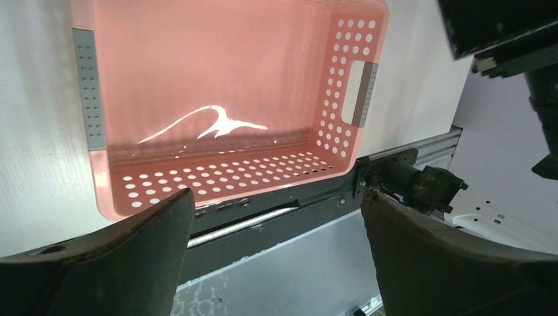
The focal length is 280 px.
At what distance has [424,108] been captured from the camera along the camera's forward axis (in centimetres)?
60.2

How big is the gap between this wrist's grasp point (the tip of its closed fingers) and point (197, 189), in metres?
0.157

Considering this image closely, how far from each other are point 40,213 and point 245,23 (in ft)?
0.919

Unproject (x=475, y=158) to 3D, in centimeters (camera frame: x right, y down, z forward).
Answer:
(51.3, 0.0, 73.8)

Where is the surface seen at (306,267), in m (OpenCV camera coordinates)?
(0.054, 0.219, 0.569)

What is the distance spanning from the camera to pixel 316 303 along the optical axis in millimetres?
650

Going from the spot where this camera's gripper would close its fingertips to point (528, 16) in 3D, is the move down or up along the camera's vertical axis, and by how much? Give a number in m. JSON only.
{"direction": "up", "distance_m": 0.092}

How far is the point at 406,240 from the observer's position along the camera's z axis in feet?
0.313

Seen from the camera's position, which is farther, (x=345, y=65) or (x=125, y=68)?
(x=345, y=65)

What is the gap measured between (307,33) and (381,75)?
0.180 metres

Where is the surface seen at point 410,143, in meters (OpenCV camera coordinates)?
(0.288, -0.035, 0.625)

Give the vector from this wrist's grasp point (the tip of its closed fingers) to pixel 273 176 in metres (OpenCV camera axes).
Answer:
(-0.007, 0.003, 0.185)

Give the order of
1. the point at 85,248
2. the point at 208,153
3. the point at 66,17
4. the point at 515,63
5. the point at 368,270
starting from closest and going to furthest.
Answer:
the point at 85,248
the point at 515,63
the point at 66,17
the point at 208,153
the point at 368,270

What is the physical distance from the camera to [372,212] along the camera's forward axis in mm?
130

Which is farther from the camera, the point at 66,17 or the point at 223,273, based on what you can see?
the point at 223,273

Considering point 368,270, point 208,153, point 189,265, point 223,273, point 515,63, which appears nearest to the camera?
point 515,63

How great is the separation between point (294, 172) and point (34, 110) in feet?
0.853

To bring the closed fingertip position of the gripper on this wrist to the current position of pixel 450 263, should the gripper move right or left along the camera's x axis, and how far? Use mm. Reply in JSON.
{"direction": "right", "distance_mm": 44}

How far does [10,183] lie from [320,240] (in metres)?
0.468

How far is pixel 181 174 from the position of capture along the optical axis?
303 mm

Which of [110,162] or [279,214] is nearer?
[110,162]

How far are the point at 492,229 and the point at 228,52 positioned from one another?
0.457 m

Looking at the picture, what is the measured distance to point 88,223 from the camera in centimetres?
29.7

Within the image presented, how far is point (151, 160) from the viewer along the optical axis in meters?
0.306

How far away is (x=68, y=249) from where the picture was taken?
0.070 metres

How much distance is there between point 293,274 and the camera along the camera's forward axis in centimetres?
55.0
